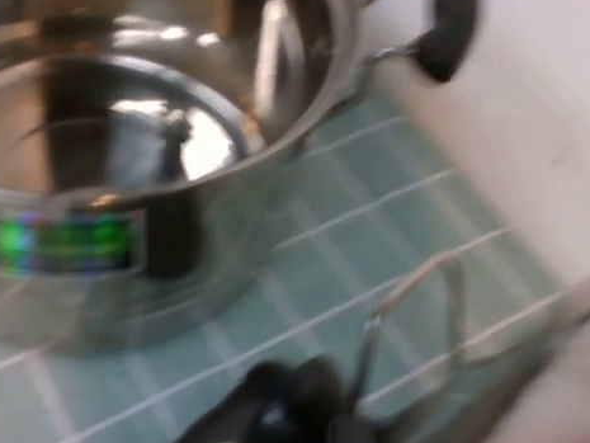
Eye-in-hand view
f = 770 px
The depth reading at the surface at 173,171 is 42.4 cm.
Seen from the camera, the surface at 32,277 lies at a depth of 29.6 cm.
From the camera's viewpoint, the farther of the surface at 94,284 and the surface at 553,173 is the surface at 553,173.
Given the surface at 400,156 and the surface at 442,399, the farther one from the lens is the surface at 400,156.
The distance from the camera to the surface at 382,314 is 39.4 cm.
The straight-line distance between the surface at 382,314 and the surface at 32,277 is 17.9 cm.
